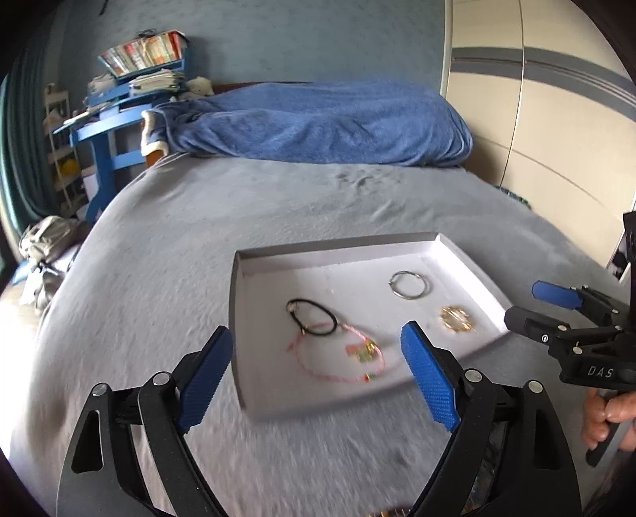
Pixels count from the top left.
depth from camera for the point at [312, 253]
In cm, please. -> The depth is 30.3 cm.
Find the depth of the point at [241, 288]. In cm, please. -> Maybe 26.1 cm.
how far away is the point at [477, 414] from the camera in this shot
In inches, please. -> Roughly 2.0 in.
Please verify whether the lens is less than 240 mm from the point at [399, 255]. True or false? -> false
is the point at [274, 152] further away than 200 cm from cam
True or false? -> false
